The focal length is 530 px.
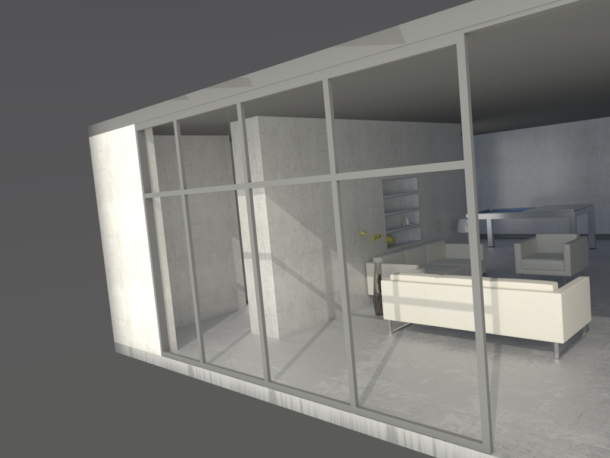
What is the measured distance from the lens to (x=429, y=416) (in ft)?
12.3

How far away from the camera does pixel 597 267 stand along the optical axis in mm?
8282

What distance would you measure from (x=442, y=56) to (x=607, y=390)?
107 inches

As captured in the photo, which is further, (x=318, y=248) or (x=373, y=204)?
(x=373, y=204)

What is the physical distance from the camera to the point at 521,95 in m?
6.12

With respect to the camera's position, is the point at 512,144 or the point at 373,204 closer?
the point at 373,204

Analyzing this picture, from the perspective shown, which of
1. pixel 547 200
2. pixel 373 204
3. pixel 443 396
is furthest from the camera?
pixel 547 200

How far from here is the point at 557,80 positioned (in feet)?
17.0

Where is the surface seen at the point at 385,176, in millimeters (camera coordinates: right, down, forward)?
(1146, -740, 7498)

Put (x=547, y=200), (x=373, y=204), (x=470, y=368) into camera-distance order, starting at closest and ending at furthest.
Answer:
(x=470, y=368) → (x=373, y=204) → (x=547, y=200)

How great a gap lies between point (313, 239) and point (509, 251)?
580 cm

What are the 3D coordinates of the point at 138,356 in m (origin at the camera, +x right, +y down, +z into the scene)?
(-1.93, 1.48, 6.12)

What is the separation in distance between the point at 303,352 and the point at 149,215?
2.17m

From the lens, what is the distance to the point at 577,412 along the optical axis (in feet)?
11.8

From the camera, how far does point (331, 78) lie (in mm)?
3679

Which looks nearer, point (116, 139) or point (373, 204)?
point (116, 139)

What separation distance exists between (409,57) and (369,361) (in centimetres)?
289

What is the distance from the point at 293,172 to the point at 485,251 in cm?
611

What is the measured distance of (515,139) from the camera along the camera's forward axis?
12029 mm

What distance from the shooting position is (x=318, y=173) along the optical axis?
6.48m

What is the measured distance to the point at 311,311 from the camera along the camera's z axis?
6.37 m

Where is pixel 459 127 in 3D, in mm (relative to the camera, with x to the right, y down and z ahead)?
(2654, -1734, 9071)

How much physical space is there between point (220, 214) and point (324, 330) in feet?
7.74
